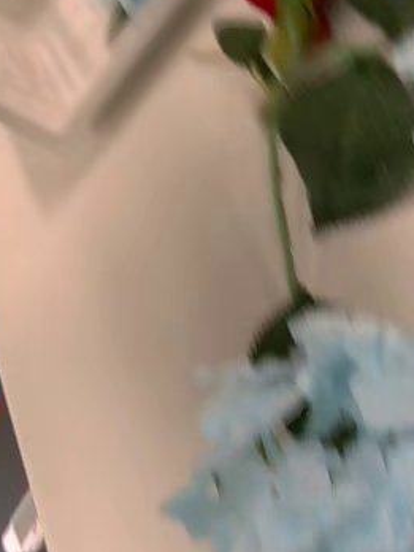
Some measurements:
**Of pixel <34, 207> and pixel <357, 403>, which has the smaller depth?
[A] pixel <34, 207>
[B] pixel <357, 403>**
B

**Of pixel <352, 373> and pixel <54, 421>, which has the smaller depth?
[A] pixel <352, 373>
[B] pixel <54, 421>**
A

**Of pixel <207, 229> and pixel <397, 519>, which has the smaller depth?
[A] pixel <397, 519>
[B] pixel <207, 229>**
A

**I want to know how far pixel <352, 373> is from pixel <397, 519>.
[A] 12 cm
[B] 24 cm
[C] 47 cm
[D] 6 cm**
D

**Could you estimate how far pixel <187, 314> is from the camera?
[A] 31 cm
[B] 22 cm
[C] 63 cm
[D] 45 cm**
D

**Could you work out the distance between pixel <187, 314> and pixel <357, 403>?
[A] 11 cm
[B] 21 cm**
B

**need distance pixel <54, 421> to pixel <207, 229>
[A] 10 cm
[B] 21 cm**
B

